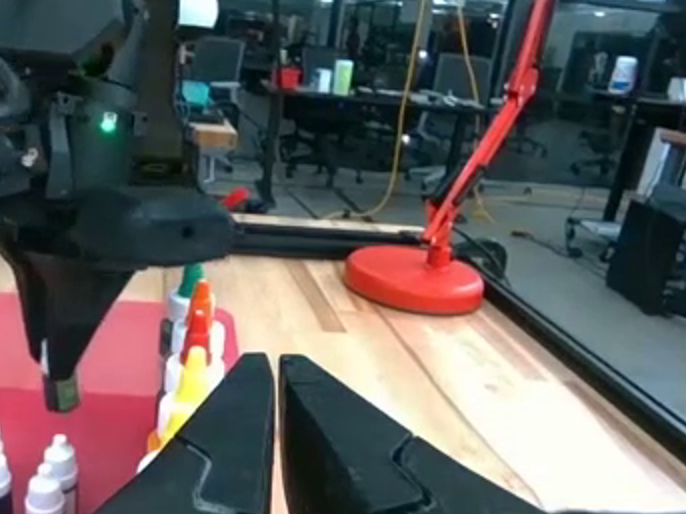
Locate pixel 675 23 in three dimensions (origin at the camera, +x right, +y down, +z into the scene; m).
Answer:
(1.680, -1.201, 3.744)

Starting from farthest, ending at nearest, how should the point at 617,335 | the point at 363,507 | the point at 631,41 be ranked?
the point at 631,41 → the point at 617,335 → the point at 363,507

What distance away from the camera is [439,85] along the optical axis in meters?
4.06

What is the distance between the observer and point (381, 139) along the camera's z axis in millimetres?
4104

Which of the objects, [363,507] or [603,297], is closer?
[363,507]

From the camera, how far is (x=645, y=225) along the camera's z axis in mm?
3489

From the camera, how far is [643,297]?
343.1cm

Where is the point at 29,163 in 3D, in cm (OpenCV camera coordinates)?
(-13.7, -4.2, 26.8)

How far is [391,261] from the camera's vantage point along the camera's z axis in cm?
75.4

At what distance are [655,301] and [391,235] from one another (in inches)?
112.84

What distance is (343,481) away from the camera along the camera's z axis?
2.75 inches

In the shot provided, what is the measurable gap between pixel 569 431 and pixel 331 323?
222 mm

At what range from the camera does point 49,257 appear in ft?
0.95

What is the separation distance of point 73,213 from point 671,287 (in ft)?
11.40

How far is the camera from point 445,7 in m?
3.98

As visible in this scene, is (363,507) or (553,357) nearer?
(363,507)

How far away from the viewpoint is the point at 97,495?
0.32m

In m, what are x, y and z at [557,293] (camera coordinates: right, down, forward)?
(1.023, 0.182, 3.406)

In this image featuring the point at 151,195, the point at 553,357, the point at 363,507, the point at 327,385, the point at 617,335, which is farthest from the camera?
the point at 617,335

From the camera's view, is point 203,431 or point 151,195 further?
point 151,195

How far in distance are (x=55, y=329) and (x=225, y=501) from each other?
27.5 cm

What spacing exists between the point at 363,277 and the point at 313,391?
61.9 cm

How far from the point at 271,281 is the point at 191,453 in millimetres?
641
